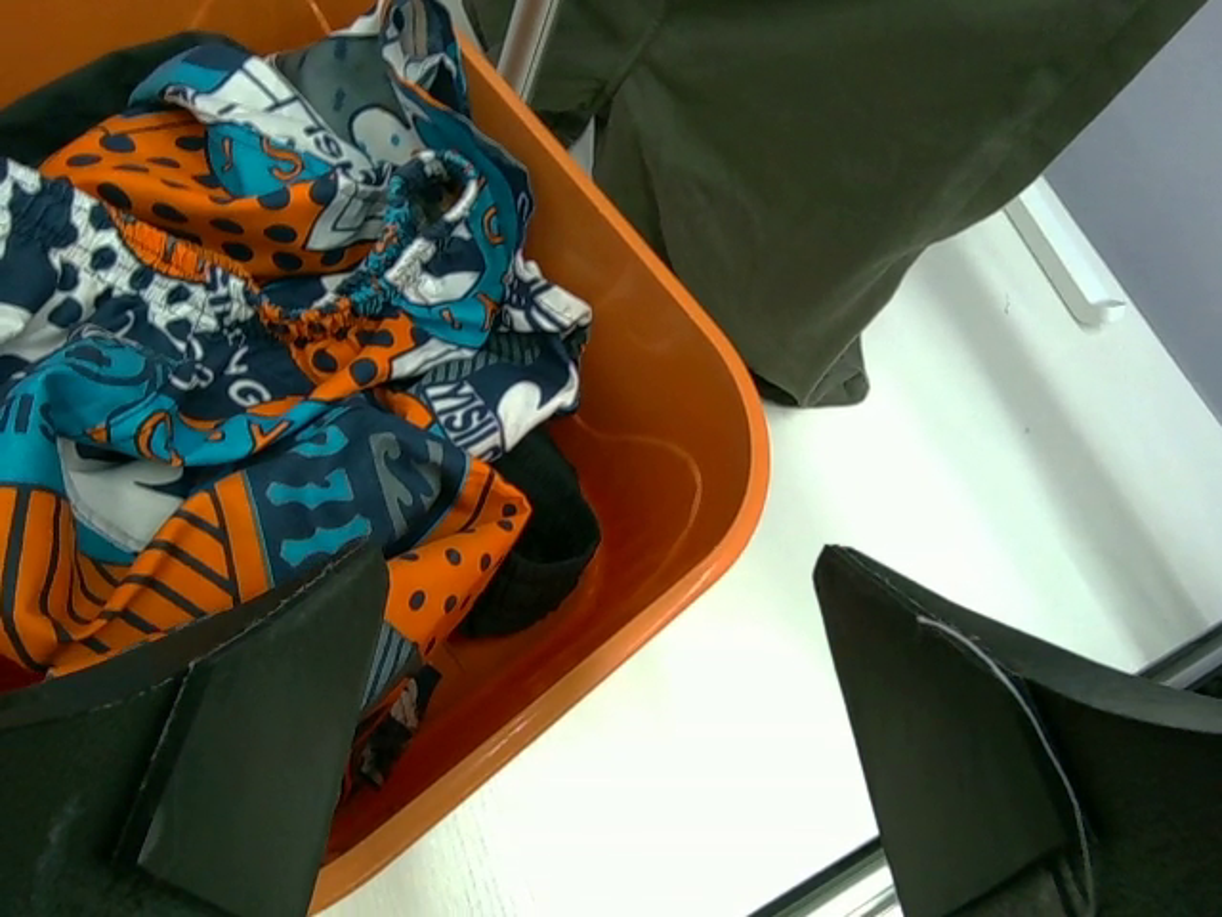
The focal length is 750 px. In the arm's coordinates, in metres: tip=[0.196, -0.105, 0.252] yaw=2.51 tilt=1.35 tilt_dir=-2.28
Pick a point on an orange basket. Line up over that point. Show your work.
Orange basket: pixel (663, 440)
Where the gripper would land: (458, 713)
Error right in the image ≈ 0.070 m
Error up in the image ≈ 0.112 m
Image right, in the arm's axes = (cos(yaw), sin(yaw)) = (cos(2.51), sin(2.51)) = (-0.807, 0.590)
Image up, in the arm's axes = (-sin(yaw), cos(yaw)) = (-0.590, -0.807)
Move = error right · image right + error up · image up = 0.070 · (-0.807, 0.590) + 0.112 · (-0.590, -0.807) = (-0.123, -0.049) m
Goal = tip + move = (0.196, -0.105) + (-0.123, -0.049) = (0.073, -0.154) m
Distance to move = √((-0.123)² + (-0.049)²) = 0.132 m
Lined up before the move (within 0.02 m)? 0.132 ≥ 0.02, so no
